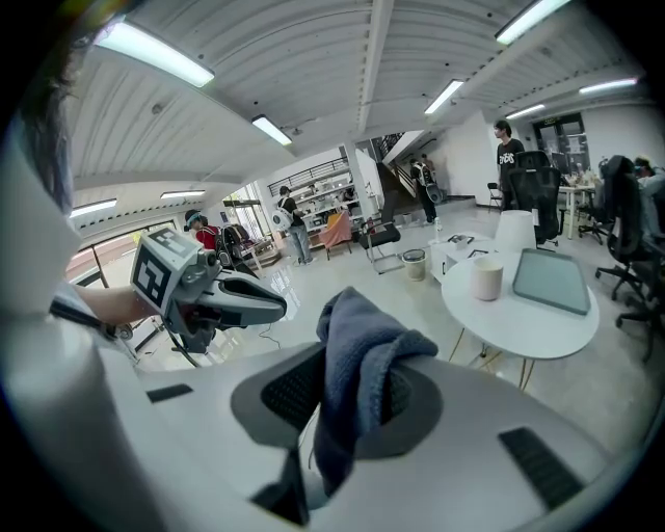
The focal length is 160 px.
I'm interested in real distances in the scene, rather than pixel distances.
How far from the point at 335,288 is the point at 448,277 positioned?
165.4cm

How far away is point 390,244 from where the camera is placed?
2956mm

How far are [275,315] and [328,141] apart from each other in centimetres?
470.9

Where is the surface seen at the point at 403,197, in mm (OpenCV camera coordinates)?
(2447, -2459, 5287)

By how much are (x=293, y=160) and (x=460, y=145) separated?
5.052 meters

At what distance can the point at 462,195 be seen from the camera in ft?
13.604

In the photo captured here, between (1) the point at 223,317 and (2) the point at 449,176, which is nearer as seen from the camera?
(1) the point at 223,317

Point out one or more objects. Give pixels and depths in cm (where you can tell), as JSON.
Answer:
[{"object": "cloth", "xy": [357, 364], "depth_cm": 7.2}, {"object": "mug", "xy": [486, 277]}]

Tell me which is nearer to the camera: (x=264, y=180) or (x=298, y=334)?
(x=298, y=334)

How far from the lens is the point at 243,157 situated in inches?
112.02

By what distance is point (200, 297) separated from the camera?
13.5 centimetres

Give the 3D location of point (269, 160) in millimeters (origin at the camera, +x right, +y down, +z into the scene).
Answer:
(-1798, -2763, 3528)

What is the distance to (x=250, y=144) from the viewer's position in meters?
2.480

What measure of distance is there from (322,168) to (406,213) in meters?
3.228

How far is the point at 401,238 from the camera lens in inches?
121.24

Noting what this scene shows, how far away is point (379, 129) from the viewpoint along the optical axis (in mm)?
3365

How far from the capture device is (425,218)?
12.859 ft
